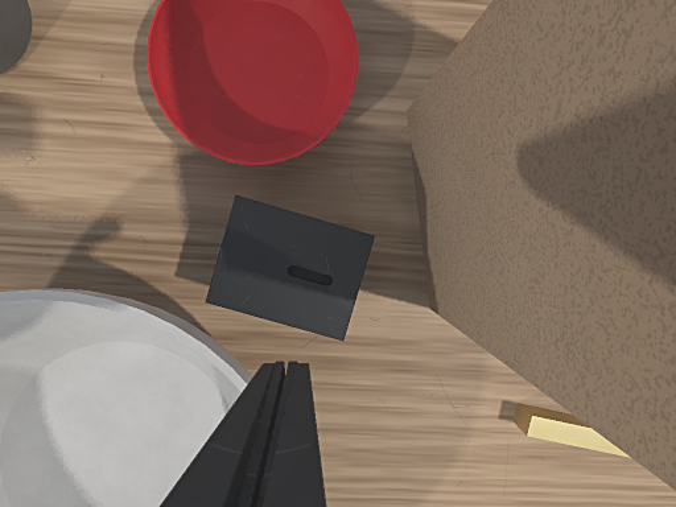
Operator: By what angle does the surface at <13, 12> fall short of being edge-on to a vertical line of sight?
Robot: 0°.
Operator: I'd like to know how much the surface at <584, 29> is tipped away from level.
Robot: 90°.
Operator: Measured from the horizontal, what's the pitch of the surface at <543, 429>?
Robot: 0°.
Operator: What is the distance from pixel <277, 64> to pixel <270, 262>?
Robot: 4.8 inches.
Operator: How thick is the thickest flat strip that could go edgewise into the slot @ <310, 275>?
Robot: 0.2 inches.
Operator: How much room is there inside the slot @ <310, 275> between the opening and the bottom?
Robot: 0.3 inches.
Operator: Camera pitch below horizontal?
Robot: 86°.
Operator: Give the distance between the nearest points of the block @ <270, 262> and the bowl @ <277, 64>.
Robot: 0.7 inches.
